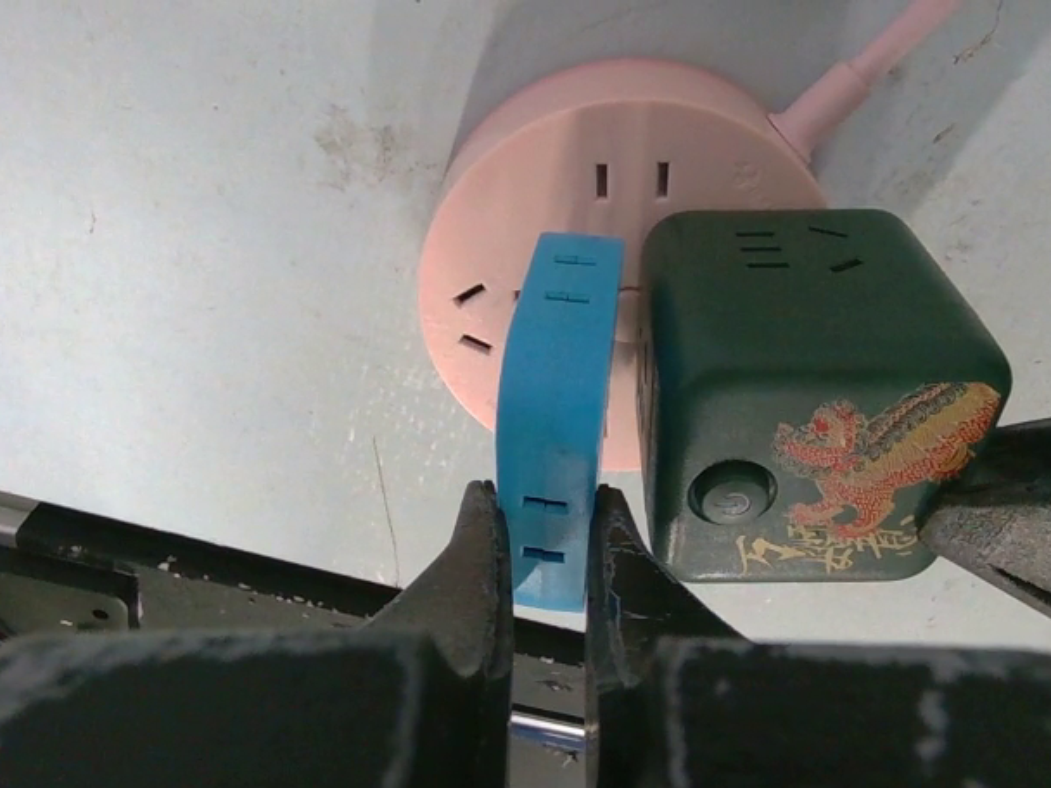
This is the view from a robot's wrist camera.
Q: If the dark green box-shaped adapter were moved slightly rightward in the frame, would it get farther from the round pink plastic power socket @ 630,142 in the image?
A: Yes
Q: If you average the pixel positions of the dark green box-shaped adapter and the round pink plastic power socket @ 630,142, is the result to the left or right of the dark green box-shaped adapter?
A: Left
